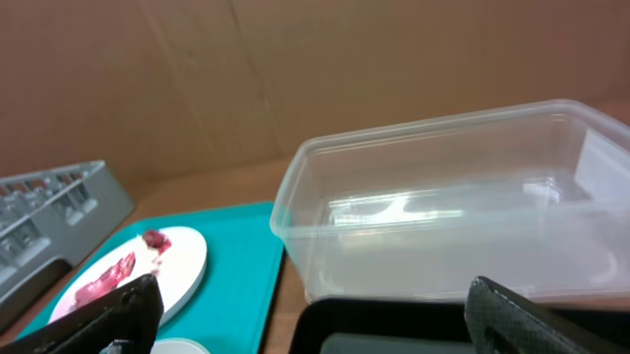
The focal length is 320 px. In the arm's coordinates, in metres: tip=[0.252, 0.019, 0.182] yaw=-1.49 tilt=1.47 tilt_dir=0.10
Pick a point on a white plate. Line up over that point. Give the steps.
White plate: at (182, 266)
Going straight down, the gripper lands: below the picture
Gap right in the picture ≈ -0.216 m
Gap up in the picture ≈ 0.229 m
Picture right, in the arm's axes = (cos(yaw), sin(yaw)) = (cos(-1.49), sin(-1.49)) = (0.081, -0.997)
Picture up, in the arm's axes = (-sin(yaw), cos(yaw)) = (0.997, 0.081)
Move = gap right * picture right + gap up * picture up = -0.216 * (0.081, -0.997) + 0.229 * (0.997, 0.081) = (0.211, 0.234) m
Target = tip + move = (0.252, 0.019) + (0.211, 0.234) = (0.463, 0.253) m
Length of the move = sqrt(0.211^2 + 0.234^2) = 0.315 m
Already lined up (within 0.02 m)? 0.315 >= 0.02, so no
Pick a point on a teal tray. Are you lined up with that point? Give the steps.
Teal tray: at (220, 320)
Going straight down, the gripper lands: below the picture
Gap right in the picture ≈ -0.148 m
Gap up in the picture ≈ 0.147 m
Picture right, in the arm's axes = (cos(yaw), sin(yaw)) = (cos(-1.49), sin(-1.49)) = (0.081, -0.997)
Picture up, in the arm's axes = (-sin(yaw), cos(yaw)) = (0.997, 0.081)
Move = gap right * picture right + gap up * picture up = -0.148 * (0.081, -0.997) + 0.147 * (0.997, 0.081) = (0.135, 0.159) m
Target = tip + move = (0.252, 0.019) + (0.135, 0.159) = (0.387, 0.178) m
Length of the move = sqrt(0.135^2 + 0.159^2) = 0.209 m
Lined up (within 0.02 m)? 0.209 >= 0.02, so no
